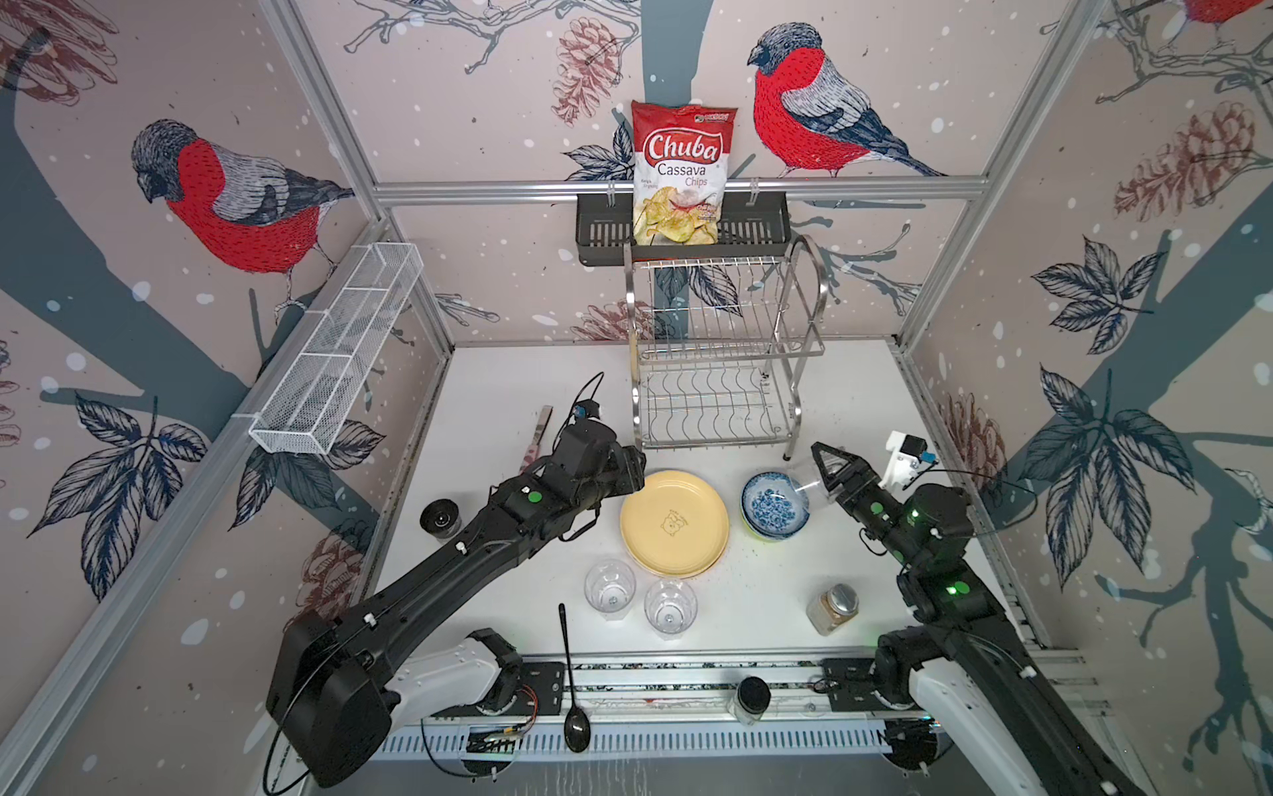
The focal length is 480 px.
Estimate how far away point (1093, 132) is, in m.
0.857
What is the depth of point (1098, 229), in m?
0.722
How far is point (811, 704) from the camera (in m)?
0.731
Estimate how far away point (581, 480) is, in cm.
59.5
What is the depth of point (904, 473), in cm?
68.5
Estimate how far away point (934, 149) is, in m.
0.910
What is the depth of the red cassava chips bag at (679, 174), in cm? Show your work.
True size ~ 16.5 cm
Endpoints: (633, 174), (725, 174)
Size in pixels = 725 - 633 = 92 px
Distance = focal length * true size / size in pixels = 480 * 16.5 / 92 = 86.1 cm
